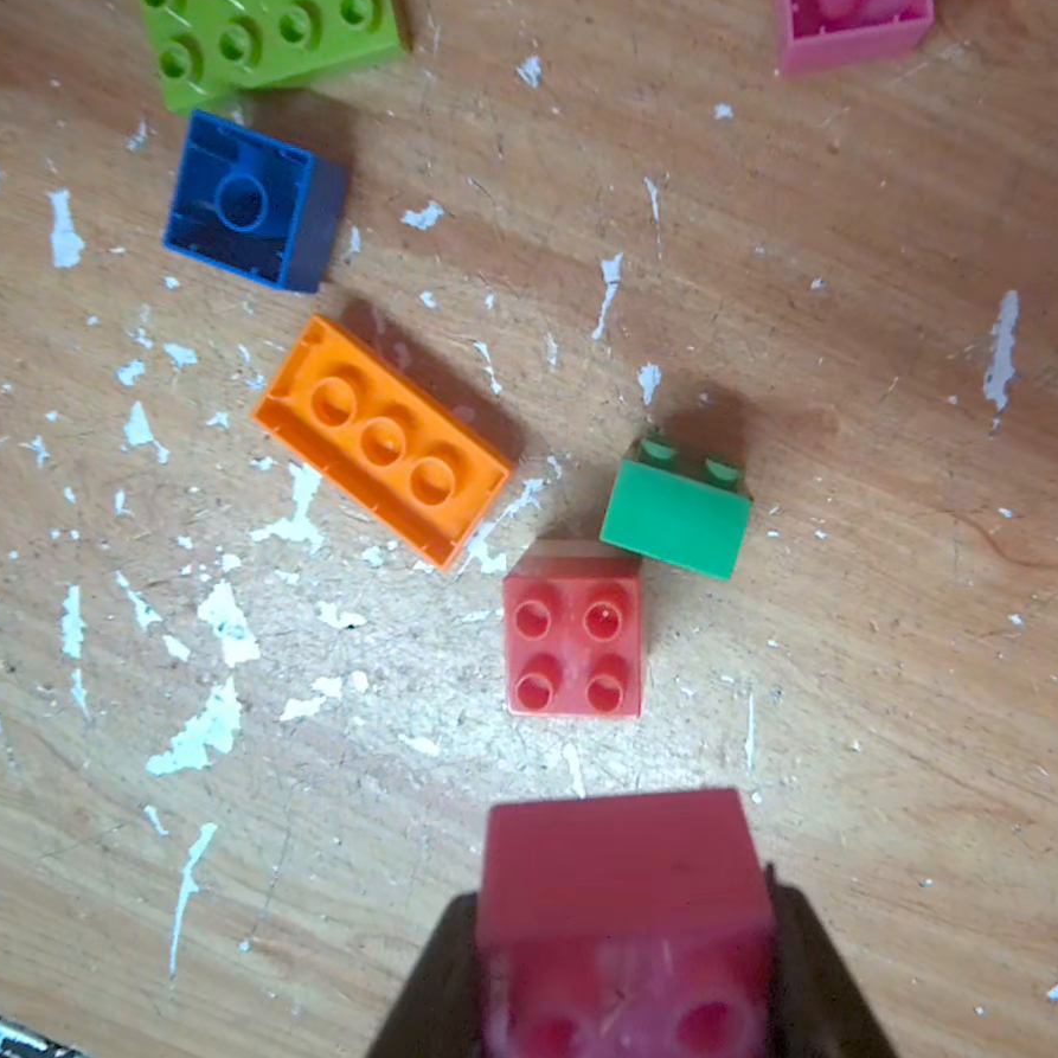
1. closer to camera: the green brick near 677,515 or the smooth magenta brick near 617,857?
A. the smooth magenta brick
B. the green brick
A.
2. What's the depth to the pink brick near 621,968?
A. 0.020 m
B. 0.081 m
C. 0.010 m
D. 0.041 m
B.
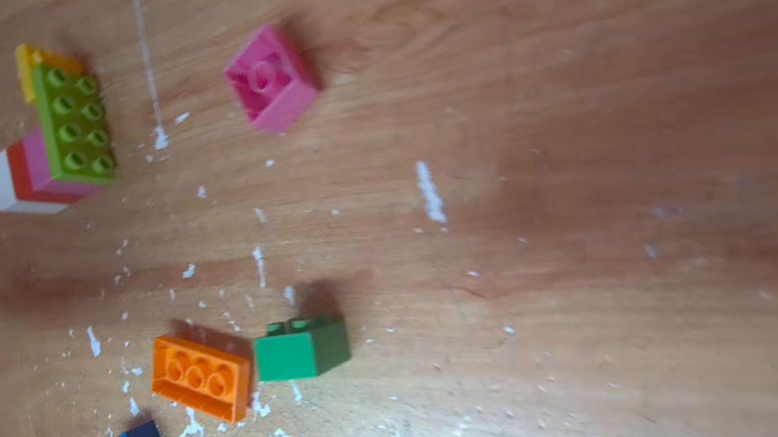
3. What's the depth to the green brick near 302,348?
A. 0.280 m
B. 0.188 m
B.
